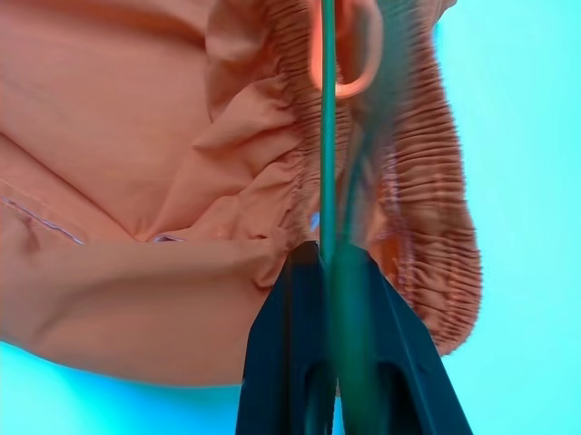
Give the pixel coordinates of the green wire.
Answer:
(326, 137)

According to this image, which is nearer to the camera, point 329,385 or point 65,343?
point 329,385

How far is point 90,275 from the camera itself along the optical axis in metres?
0.122

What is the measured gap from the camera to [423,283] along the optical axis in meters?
0.132

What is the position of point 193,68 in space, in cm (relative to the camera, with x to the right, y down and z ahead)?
(-4.9, -8.0, 18.8)

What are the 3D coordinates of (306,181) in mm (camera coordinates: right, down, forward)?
(10, -17, 173)

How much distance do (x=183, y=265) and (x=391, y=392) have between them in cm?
9.2

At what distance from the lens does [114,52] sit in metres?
0.180

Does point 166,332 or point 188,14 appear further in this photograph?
point 188,14

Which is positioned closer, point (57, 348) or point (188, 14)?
point (57, 348)

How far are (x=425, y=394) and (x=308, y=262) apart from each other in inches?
1.41

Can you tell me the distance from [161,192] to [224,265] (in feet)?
0.189

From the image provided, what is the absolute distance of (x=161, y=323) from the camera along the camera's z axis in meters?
0.129

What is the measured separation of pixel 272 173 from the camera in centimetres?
18.0

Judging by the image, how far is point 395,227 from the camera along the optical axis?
0.460 ft

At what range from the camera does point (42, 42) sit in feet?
0.544

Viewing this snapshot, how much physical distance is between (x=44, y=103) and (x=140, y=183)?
0.057 meters

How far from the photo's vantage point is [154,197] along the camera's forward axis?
0.168 m
